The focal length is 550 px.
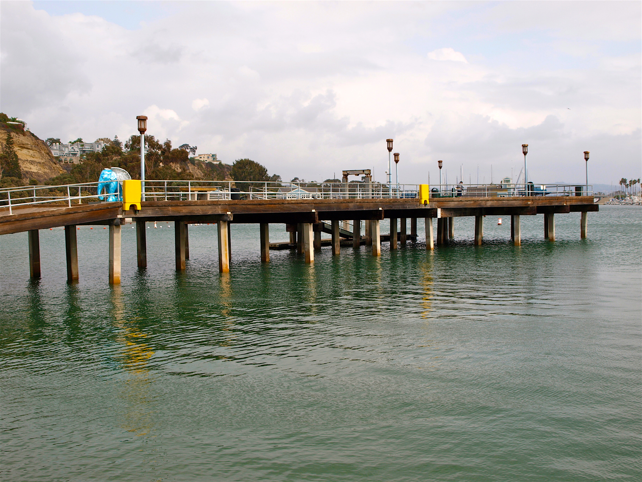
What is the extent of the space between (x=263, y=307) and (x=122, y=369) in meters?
7.80

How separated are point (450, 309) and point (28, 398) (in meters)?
13.3

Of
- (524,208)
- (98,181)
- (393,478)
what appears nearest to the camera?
(393,478)

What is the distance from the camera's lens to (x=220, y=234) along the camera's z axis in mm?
27297

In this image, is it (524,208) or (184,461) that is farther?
(524,208)

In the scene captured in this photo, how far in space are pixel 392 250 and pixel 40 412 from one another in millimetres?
32039

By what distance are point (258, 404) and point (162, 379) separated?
8.99ft

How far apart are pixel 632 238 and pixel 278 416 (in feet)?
168

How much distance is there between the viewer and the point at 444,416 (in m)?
10.3

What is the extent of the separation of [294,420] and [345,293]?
1294 cm

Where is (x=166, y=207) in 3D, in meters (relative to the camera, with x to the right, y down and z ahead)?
(-6.98, -1.53, 24.89)

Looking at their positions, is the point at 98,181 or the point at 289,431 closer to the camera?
the point at 289,431

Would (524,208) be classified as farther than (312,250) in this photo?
Yes

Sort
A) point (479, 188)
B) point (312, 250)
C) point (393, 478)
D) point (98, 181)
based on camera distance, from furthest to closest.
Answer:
point (479, 188) > point (312, 250) > point (98, 181) > point (393, 478)

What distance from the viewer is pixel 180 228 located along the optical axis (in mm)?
30453

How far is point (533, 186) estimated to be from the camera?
145 feet

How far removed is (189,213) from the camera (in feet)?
85.5

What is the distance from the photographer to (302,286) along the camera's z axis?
989 inches

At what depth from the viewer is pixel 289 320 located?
18125 millimetres

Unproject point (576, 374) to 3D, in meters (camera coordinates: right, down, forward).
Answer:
(5.78, 3.02, 12.44)

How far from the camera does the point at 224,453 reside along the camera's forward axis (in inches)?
354

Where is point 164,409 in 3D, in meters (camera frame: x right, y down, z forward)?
(-3.05, 3.29, 10.72)

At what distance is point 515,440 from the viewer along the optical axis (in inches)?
367
